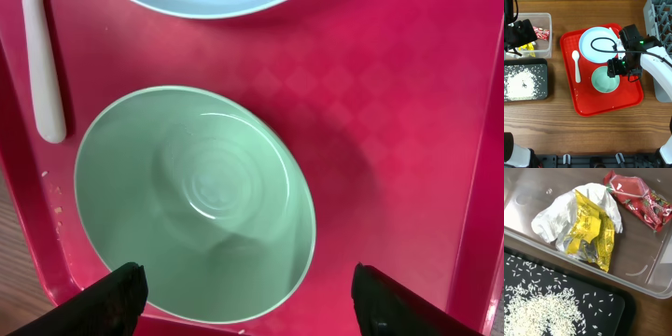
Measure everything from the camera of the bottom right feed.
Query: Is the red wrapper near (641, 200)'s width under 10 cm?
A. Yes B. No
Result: A
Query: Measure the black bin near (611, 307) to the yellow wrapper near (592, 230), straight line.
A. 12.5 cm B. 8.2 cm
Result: A
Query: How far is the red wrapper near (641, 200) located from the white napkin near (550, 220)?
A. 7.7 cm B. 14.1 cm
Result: B
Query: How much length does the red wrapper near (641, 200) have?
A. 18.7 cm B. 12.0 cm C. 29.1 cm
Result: B
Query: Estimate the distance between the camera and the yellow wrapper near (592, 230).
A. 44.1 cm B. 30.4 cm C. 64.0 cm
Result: B
